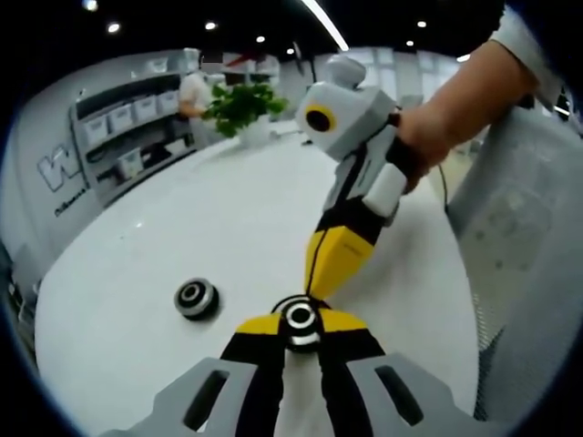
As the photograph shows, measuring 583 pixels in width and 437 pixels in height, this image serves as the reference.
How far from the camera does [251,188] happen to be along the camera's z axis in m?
0.366

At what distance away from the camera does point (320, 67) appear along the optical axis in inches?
155.71

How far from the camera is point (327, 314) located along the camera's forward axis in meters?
0.099

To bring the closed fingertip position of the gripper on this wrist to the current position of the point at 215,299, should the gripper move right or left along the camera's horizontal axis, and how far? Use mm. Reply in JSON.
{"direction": "left", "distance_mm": 77}

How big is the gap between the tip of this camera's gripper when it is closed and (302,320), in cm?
1.1

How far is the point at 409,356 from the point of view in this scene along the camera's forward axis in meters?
0.095

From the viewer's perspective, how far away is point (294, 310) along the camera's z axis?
128 mm

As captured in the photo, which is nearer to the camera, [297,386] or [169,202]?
[297,386]

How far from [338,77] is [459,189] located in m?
0.221

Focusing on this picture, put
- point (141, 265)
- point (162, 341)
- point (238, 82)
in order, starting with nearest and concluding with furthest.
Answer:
point (162, 341), point (141, 265), point (238, 82)

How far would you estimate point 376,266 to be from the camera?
16.9 centimetres

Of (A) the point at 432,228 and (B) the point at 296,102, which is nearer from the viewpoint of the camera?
(A) the point at 432,228

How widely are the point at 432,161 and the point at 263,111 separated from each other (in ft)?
2.371

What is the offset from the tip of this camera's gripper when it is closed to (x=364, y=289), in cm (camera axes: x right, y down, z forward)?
(5.4, -0.3, 3.5)

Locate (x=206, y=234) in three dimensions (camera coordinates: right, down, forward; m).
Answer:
(-0.131, 0.014, 0.258)

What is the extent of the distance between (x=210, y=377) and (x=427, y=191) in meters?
0.345

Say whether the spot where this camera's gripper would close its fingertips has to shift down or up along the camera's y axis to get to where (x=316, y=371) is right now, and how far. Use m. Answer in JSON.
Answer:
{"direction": "down", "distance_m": 0.040}

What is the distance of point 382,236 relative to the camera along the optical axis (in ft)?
0.659

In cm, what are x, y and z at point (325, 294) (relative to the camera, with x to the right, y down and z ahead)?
(1.8, 4.4, 11.6)

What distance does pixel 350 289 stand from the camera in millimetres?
154

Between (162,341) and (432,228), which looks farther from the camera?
(432,228)

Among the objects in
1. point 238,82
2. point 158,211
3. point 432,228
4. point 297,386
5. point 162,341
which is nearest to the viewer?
point 297,386

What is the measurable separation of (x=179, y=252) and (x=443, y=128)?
13.33 inches

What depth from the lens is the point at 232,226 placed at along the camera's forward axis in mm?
264

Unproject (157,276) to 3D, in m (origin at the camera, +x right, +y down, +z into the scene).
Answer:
(-0.181, 0.067, 0.197)

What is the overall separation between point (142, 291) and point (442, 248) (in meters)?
0.356

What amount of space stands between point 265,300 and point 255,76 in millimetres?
4248
